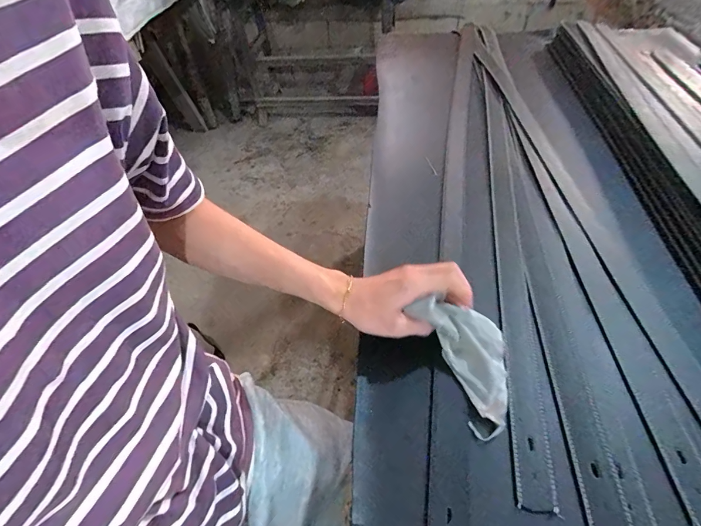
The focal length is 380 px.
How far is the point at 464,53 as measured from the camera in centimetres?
99.0

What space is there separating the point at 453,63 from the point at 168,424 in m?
1.05

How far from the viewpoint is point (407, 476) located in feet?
1.08

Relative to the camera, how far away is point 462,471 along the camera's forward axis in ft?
1.08

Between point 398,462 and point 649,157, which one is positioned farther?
point 649,157

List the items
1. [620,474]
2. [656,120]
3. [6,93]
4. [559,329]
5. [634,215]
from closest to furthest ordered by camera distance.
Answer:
[6,93] → [620,474] → [559,329] → [634,215] → [656,120]

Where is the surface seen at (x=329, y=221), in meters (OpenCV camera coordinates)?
(-0.102, -0.204, 1.846)

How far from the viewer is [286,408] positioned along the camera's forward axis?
1.559ft

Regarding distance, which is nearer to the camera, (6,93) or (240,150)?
(6,93)

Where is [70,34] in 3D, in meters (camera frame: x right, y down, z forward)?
(-0.141, -0.115, 0.189)

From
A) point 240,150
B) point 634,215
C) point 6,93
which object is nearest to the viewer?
point 6,93

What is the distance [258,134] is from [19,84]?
8.251 ft

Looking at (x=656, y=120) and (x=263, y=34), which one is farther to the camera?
(x=263, y=34)

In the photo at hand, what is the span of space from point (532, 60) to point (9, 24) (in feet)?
3.82

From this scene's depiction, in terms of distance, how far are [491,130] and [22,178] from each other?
2.402 feet

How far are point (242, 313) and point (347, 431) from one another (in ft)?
3.09

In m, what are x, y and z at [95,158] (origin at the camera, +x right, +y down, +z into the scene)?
(-0.136, -0.056, 0.199)

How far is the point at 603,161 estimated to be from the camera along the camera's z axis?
64.8 centimetres

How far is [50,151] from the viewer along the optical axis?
180 mm

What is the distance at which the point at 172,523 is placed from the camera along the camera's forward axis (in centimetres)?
31.3

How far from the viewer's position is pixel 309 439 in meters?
0.46

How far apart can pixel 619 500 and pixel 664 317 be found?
22.1cm

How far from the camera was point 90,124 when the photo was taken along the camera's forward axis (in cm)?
19.6
